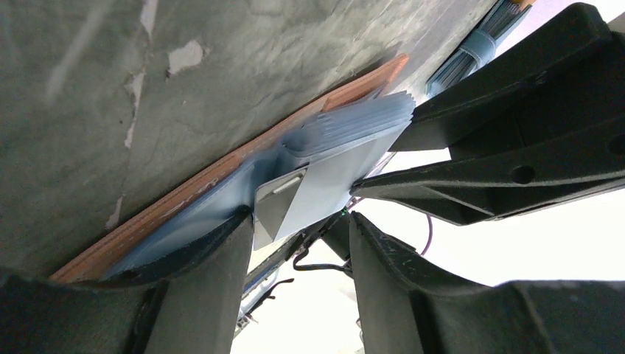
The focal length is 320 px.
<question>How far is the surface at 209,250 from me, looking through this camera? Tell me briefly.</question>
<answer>Depth: 9.4 cm.</answer>
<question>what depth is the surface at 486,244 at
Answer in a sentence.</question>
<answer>It's 67.9 cm away.</answer>
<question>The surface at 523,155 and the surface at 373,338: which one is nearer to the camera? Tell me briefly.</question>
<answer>Should be the surface at 373,338.</answer>
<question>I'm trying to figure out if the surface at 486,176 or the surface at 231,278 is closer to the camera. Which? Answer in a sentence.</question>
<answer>Pretty sure it's the surface at 231,278.</answer>
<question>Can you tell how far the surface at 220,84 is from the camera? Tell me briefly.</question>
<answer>Around 7.1 cm.</answer>
